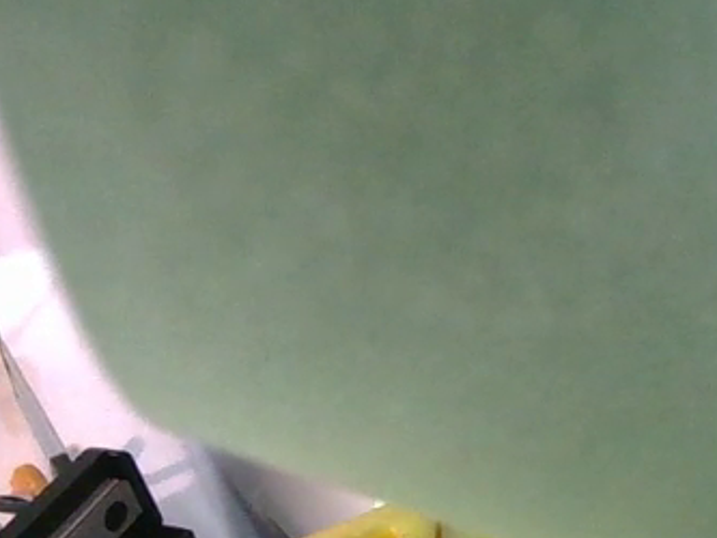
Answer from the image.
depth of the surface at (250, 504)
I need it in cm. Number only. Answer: 19
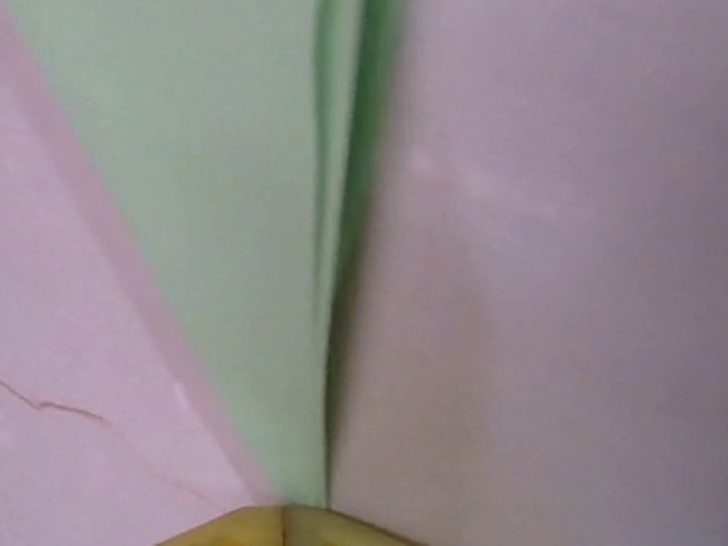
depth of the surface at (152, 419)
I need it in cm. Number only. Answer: 10
